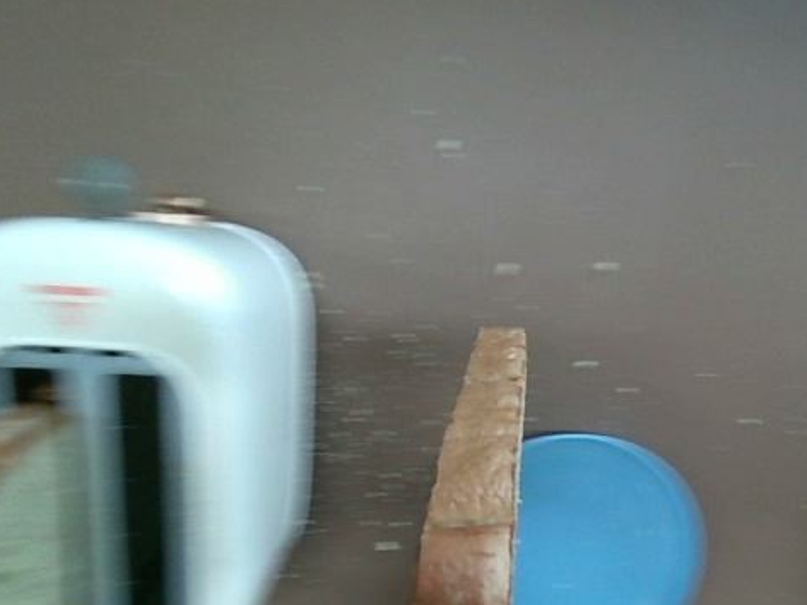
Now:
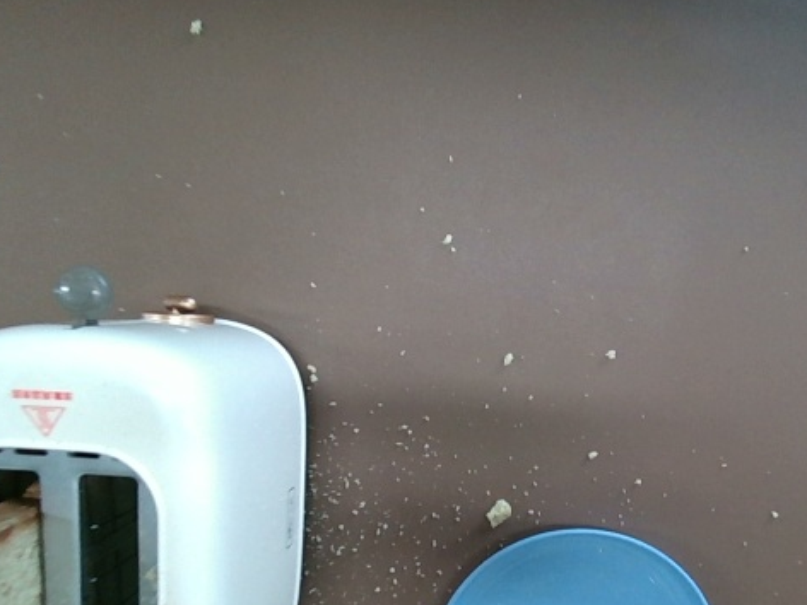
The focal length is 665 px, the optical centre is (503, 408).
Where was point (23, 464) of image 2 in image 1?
[42, 362]
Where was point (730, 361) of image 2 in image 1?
[713, 275]
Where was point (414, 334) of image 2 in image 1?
[410, 242]
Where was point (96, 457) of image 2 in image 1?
[120, 355]
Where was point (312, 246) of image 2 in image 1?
[305, 148]
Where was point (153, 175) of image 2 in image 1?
[130, 62]
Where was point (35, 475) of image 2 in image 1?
[50, 374]
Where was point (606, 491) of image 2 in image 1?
[592, 399]
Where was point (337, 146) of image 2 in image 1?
[331, 40]
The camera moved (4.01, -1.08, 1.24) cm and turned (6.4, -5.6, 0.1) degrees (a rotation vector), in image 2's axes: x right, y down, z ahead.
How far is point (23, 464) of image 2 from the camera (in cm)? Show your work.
Same point in image 1: (42, 362)
Lens distortion: small
Without the rotation = (42, 362) rotated by (-6.4, 5.6, -0.1) degrees = (133, 438)
Shift in x = 133 - 23 = 110 px
Pixels from centre = 133 - 503 = -370 px
Depth = (focal length · move right - pixels from centre · move ahead) / shift = (665 · 4.01 - (-370) · 1.24) / 110 = (2666.65 - (-458.8)) / 110 = 3125.45 / 110 = 28.4 cm
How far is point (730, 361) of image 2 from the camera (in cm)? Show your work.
Same point in image 1: (713, 275)
Lens distortion: small
Without the rotation = (713, 275) rotated by (-6.4, 5.6, -0.1) degrees = (783, 347)
Shift in x = 783 - 730 = 53 px
Pixels from centre = 783 - 503 = 280 px
Depth = (focal length · move right - pixels from centre · move ahead) / shift = (665 · 4.01 - 280 · 1.24) / 53 = (2666.65 - 347.2) / 53 = 2319.45 / 53 = 43.8 cm
